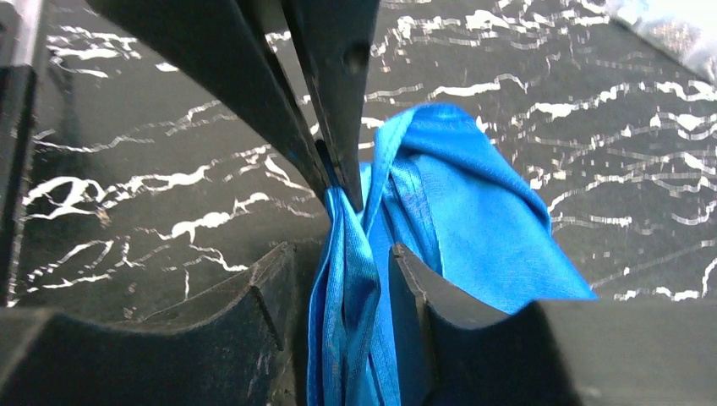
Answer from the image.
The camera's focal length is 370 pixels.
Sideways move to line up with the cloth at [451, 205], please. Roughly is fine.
right by 6 cm

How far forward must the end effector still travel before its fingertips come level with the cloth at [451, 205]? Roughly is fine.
roughly 4 cm

